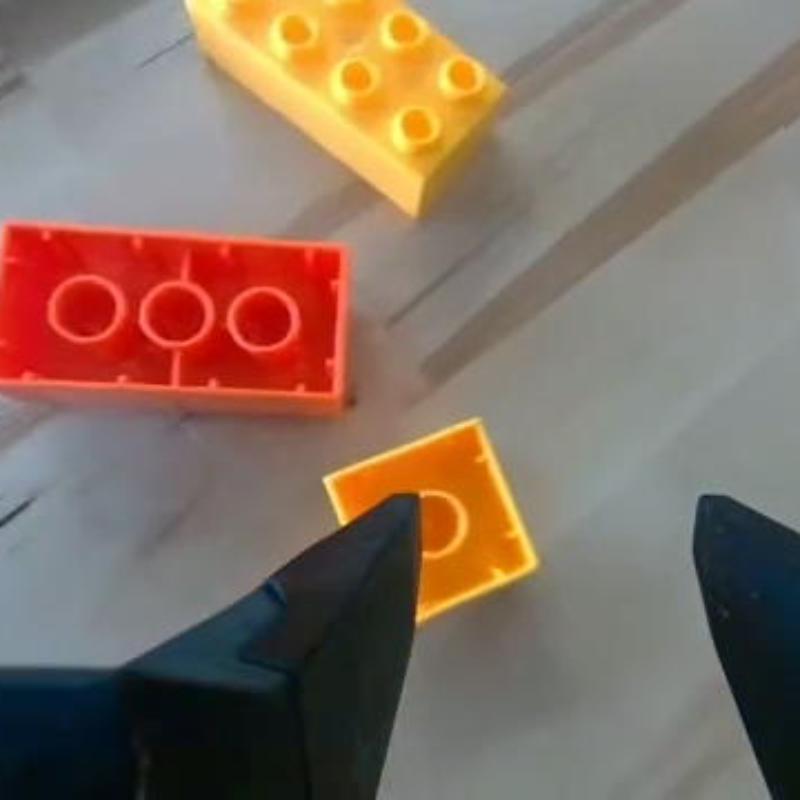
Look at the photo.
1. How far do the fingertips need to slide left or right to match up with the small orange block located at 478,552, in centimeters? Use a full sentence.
To be in line with the small orange block located at 478,552, the fingertips should slide 1.5 cm left.
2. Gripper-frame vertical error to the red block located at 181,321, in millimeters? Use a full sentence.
For the arm to point straight at the red block located at 181,321, its up/down shift in gripper coordinates is 23 mm up.
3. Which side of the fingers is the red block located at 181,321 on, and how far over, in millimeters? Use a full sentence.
Relative to the jaws, the side-to-side position of the red block located at 181,321 is 75 mm left.
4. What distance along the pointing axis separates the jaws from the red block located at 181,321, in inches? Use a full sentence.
The forward distance from the fingertips along the gripper's axis to the red block located at 181,321 is 1.7 in.
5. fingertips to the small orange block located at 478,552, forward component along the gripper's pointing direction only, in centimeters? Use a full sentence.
Along where the gripper points, the separation between its tips and the small orange block located at 478,552 is 2.6 cm.
